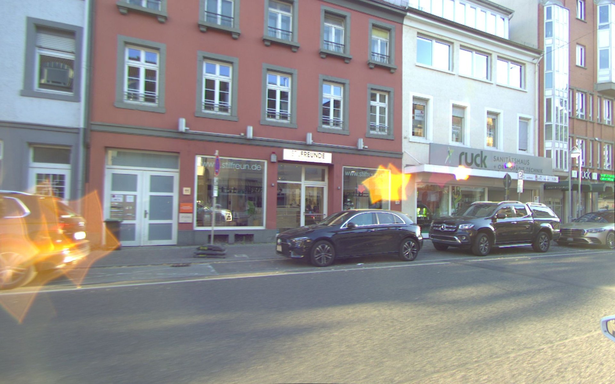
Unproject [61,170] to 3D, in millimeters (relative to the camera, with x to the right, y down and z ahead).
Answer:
(-7497, -695, 9516)

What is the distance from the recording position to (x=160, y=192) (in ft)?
35.2

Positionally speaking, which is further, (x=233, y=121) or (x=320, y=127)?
(x=320, y=127)

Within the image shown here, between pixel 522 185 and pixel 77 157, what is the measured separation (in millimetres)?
19767

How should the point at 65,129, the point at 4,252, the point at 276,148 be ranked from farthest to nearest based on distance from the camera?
the point at 276,148 > the point at 65,129 > the point at 4,252

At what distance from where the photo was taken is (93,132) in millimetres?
9679

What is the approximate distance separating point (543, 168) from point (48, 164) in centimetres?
2109

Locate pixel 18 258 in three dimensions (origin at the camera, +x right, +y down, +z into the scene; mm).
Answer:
(-5033, 1059, 5437)

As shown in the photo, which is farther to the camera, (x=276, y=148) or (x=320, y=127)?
(x=320, y=127)

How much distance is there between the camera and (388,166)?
14.0 metres

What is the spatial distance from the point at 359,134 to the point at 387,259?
571cm

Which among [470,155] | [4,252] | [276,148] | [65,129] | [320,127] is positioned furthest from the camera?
[470,155]

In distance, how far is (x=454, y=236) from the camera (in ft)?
33.7

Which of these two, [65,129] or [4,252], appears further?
[65,129]

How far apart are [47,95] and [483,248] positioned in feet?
46.5

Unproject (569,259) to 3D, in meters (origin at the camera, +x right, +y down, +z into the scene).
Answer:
(8.41, 2.02, 10.21)

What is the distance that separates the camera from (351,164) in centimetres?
1327

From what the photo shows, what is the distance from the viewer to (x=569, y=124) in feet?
63.3

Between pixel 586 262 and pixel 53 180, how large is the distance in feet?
59.2

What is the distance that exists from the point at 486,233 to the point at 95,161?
41.6 feet

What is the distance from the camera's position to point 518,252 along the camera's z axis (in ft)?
38.8

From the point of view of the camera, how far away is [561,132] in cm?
1840

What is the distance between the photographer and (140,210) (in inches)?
411
